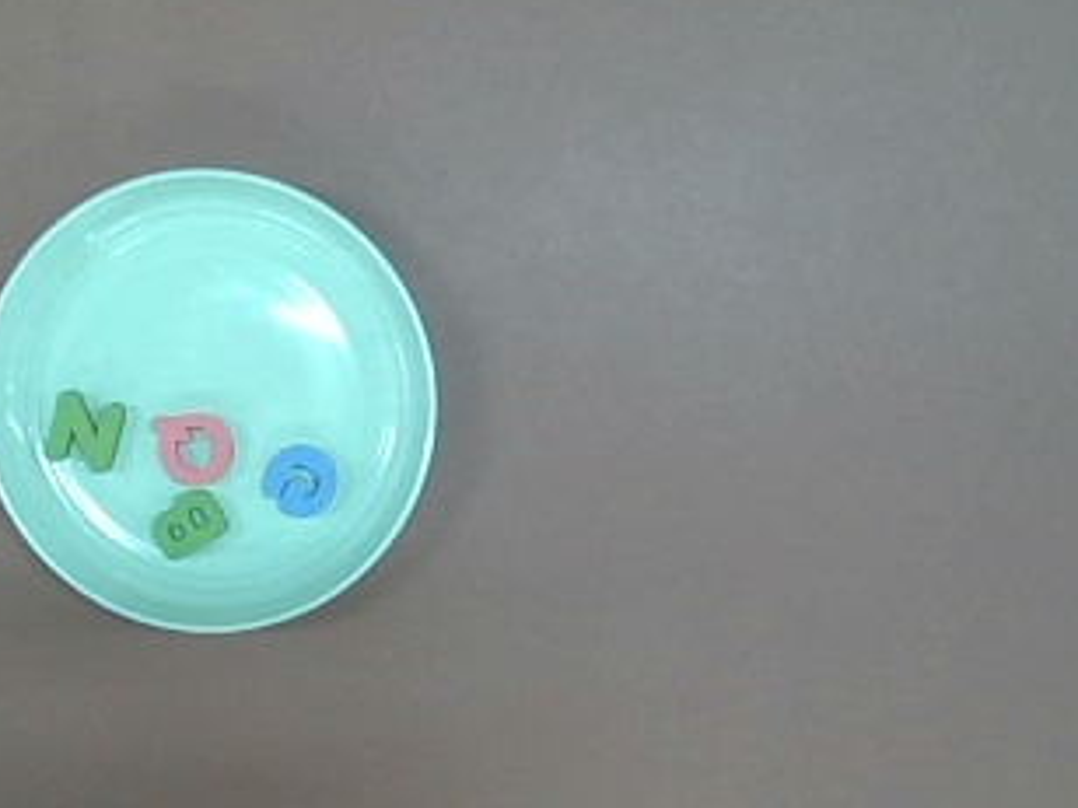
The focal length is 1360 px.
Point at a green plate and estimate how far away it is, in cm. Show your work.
Position in the image: (218, 285)
Edge pixels: (42, 236), (372, 565)
Size in the image = sqrt((372 - 42)^2 + (565 - 236)^2) = 466 px
True size: about 19.9 cm
Distance from the camera = focal length * true size / size in the image = 1360 * 19.9 / 466 = 58.1 cm
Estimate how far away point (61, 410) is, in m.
0.60
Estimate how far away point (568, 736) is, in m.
0.63
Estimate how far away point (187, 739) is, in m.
0.64
